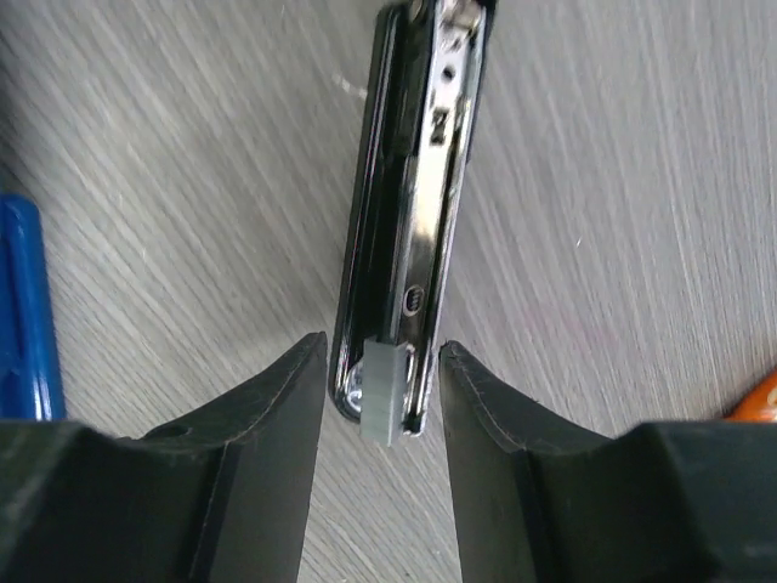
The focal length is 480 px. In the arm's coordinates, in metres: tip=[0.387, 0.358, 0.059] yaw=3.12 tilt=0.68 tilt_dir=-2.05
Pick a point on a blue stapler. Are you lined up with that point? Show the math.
Blue stapler: pixel (30, 379)
Going straight down, the gripper lands at: (372, 338)
Error right in the picture ≈ -0.103 m
Error up in the picture ≈ -0.007 m
Picture right, in the arm's axes = (cos(yaw), sin(yaw)) = (cos(3.12), sin(3.12)) = (-1.000, 0.022)
Picture up, in the arm's axes = (-sin(yaw), cos(yaw)) = (-0.022, -1.000)
Move = error right × picture right + error up × picture up = -0.103 × (-1.000, 0.022) + (-0.007) × (-0.022, -1.000) = (0.103, 0.005) m
Target = tip + move = (0.387, 0.358) + (0.103, 0.005) = (0.490, 0.363) m
Length of the move = √(0.103² + 0.005²) = 0.103 m
Lined up (within 0.02 m)? 0.103 ≥ 0.02, so no
